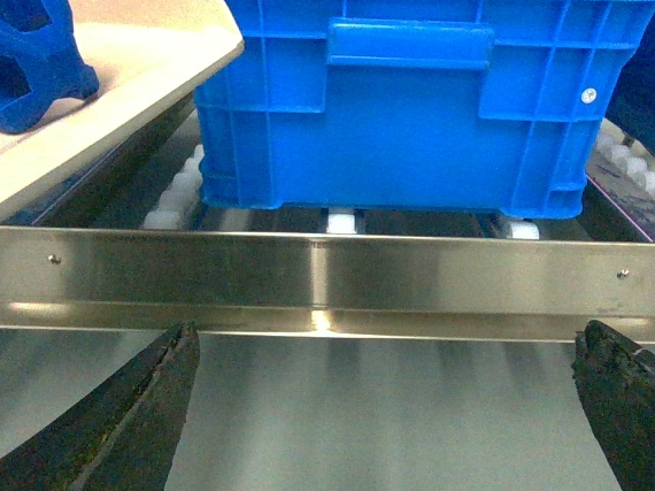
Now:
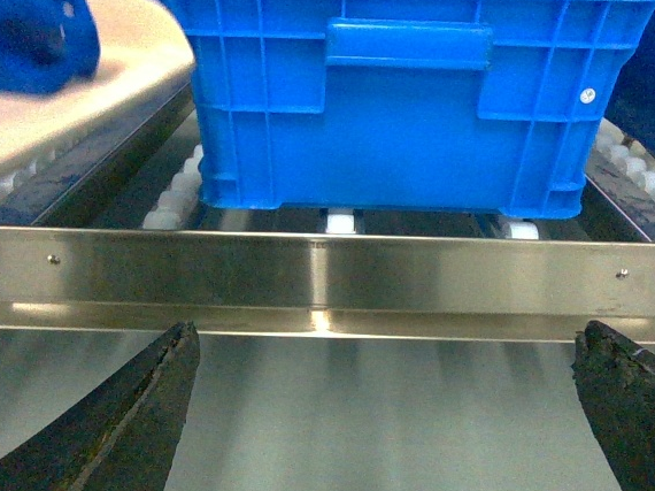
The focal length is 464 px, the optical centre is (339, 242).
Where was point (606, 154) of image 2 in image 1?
[606, 154]
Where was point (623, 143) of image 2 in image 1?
[624, 143]
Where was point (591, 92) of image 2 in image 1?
[592, 92]
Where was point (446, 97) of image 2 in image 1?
[447, 97]
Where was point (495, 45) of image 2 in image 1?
[496, 45]
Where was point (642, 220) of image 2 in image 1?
[643, 220]
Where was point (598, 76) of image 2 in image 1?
[599, 76]
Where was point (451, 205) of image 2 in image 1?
[452, 204]
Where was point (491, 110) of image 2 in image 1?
[492, 110]
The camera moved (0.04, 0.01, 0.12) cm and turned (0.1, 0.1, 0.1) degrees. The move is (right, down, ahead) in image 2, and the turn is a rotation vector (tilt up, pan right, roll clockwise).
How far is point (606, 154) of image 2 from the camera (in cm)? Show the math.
In image 1: (606, 154)
Lens distortion: small
Corrected for the turn = (606, 154) rotated by (-0.1, -0.1, -0.1) degrees = (605, 154)
Disparity in x = 605 − 606 = -1 px, too small to triangulate
Depth by eye ≈ 52.1 cm
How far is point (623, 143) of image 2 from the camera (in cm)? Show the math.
In image 1: (624, 143)
Lens distortion: small
Corrected for the turn = (624, 143) rotated by (-0.1, -0.1, -0.1) degrees = (623, 143)
Disparity in x = 623 − 623 = 0 px, too small to triangulate
Depth by eye ≈ 53.6 cm
